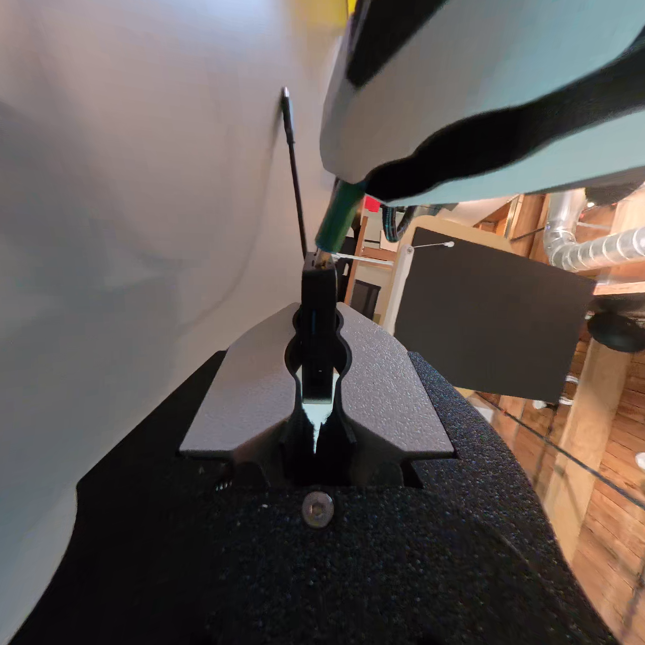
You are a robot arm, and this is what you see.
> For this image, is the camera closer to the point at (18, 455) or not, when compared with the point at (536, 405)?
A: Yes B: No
A
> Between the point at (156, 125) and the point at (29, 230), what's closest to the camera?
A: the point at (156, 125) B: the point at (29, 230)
B
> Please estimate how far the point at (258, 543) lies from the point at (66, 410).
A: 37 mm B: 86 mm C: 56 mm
B
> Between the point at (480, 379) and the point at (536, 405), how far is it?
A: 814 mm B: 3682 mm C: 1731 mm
B
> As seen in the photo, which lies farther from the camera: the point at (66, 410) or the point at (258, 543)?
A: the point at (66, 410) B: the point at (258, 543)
A
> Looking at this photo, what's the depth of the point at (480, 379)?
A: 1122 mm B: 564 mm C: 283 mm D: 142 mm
B
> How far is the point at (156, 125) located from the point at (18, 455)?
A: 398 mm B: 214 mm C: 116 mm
C
